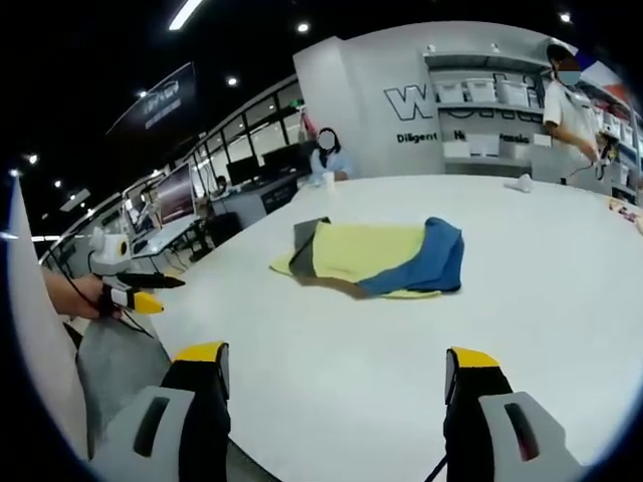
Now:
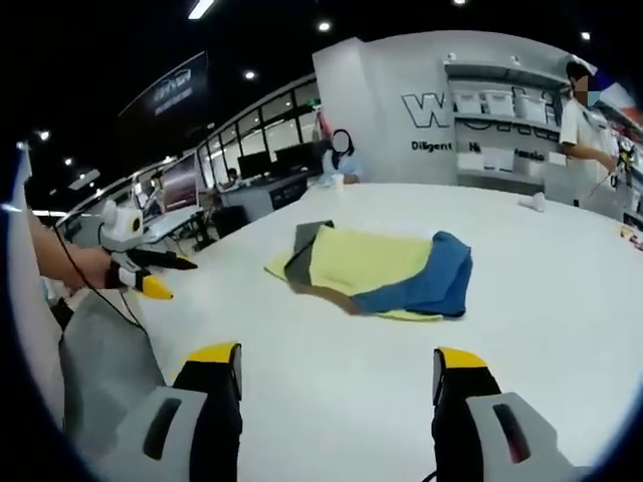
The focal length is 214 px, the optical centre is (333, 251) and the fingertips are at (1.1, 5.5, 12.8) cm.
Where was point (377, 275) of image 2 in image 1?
[377, 262]
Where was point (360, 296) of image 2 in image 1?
[364, 282]
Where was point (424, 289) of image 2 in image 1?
[422, 269]
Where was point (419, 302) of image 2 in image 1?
[418, 282]
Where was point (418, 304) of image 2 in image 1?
[418, 283]
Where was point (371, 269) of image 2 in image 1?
[370, 257]
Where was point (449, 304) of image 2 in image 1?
[446, 281]
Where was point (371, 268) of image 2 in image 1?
[370, 256]
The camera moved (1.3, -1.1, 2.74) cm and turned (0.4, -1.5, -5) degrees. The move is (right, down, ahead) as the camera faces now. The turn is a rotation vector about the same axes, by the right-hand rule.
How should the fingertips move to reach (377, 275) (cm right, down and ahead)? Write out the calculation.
Match in image 1: (377, 262)
Lens distortion: small
Corrected for the turn = (377, 262) rotated by (-0.4, 1.5, 5) degrees = (382, 268)
Shift in y = 268 − 275 = -7 px, too small to triangulate
Depth by eye ≈ 36.6 cm
Right of the camera ≈ 7.6 cm
Down from the camera ≈ 4.3 cm
From the fingertips = (right, down, depth) − fingertips = (7.6, 4.3, 36.6) − (1.1, 5.5, 12.8) = (6.5, -1.2, 23.8) cm
Between the fingers? no
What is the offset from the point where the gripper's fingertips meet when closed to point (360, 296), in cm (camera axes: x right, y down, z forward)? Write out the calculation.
Match in image 1: (364, 282)
Lens distortion: small
Corrected for the turn = (364, 282) rotated by (-0.4, 1.5, 5) degrees = (367, 286)
Shift in y = 286 − 296 = -10 px
Pixels from centre = 286 − 251 = 35 px
Depth = (focal length × move down − pixels from centre × move ahead) ÷ shift = (214 × (-1.1) − 35 × 2.74) ÷ (-10) = (-235.4 − 95.9) ÷ (-10) = -331.3 ÷ (-10) = 33.1 cm
Right of the camera ≈ 4.2 cm
Down from the camera ≈ 7.2 cm
From the fingertips = (right, down, depth) − fingertips = (4.2, 7.2, 33.1) − (1.1, 5.5, 12.8) = (3.1, 1.7, 20.3) cm
Between the fingers? no
